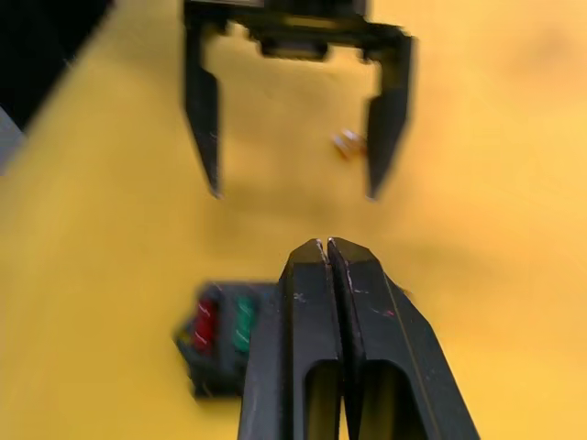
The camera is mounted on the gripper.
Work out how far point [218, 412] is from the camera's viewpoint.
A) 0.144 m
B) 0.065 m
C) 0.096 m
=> A
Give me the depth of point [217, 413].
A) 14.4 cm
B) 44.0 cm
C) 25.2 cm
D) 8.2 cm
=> A
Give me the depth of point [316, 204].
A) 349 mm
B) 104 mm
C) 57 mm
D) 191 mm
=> D
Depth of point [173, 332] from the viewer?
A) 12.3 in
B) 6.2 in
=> B
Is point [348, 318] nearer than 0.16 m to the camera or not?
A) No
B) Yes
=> B
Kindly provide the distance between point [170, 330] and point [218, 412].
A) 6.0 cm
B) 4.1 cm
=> B
